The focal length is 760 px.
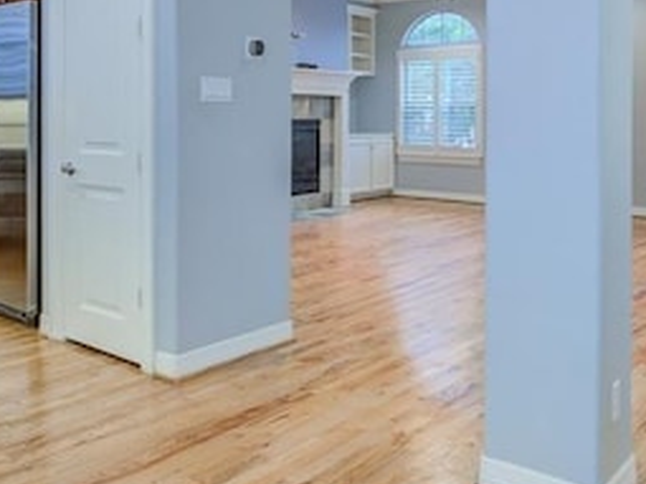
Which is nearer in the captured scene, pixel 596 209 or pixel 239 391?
pixel 596 209

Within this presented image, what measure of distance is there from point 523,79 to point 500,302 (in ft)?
2.27

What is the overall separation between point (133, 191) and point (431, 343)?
1764mm

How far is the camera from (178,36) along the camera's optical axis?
3249 millimetres

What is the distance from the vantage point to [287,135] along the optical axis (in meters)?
3.93

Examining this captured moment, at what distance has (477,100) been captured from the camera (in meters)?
10.2

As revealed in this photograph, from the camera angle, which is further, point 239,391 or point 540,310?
point 239,391

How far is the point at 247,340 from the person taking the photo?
3827mm

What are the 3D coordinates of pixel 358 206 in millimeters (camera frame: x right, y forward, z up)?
(395, 10108, 498)

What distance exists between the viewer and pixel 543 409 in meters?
2.50

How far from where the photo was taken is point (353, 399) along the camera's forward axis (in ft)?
11.0

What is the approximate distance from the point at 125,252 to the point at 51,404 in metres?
0.79

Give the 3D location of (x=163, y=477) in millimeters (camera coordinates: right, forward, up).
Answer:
(-538, 2561, -758)

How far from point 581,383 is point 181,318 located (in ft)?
5.62

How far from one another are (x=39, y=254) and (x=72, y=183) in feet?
1.85

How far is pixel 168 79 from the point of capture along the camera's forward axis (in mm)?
3291

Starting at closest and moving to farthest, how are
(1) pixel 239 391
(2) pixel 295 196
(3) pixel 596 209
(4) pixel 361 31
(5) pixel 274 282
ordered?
(3) pixel 596 209 < (1) pixel 239 391 < (5) pixel 274 282 < (2) pixel 295 196 < (4) pixel 361 31

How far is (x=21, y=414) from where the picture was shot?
2965 millimetres

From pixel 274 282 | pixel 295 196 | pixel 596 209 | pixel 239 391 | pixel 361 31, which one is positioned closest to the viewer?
pixel 596 209

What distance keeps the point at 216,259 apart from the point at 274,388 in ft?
2.10

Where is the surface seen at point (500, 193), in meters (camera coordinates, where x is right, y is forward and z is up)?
(0.53, 2.49, 0.16)

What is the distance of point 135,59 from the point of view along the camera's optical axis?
133 inches

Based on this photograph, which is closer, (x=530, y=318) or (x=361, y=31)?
(x=530, y=318)
